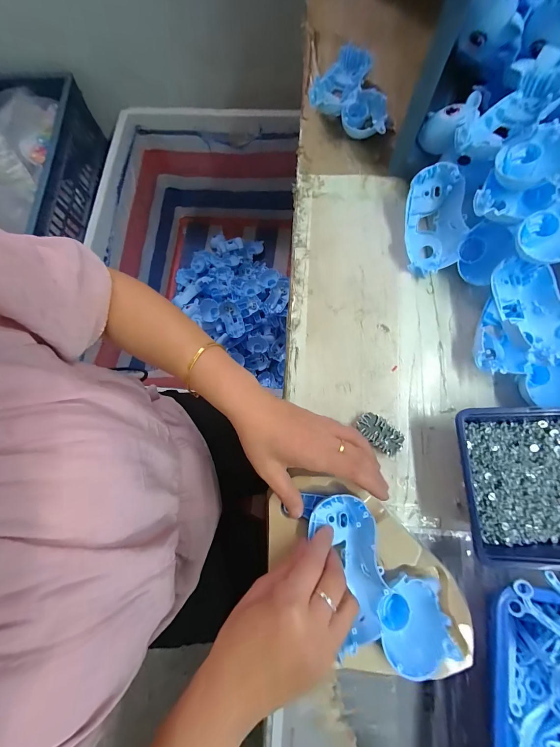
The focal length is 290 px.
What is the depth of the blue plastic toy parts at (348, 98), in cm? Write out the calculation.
Edge pixels: (350, 44), (350, 138)
Actual size ≈ 14.3 cm
Size in the image = 138 - 44 = 94 px
Depth = focal length · actual size / size in the image = 290 · 14.3 / 94 = 44.1 cm
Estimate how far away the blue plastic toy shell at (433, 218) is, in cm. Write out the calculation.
Edge pixels: (432, 165), (440, 270)
Actual size ≈ 13.5 cm
Size in the image = √((440 - 432)² + (270 - 165)²) = 105 px
Depth = focal length · actual size / size in the image = 290 · 13.5 / 105 = 37.3 cm
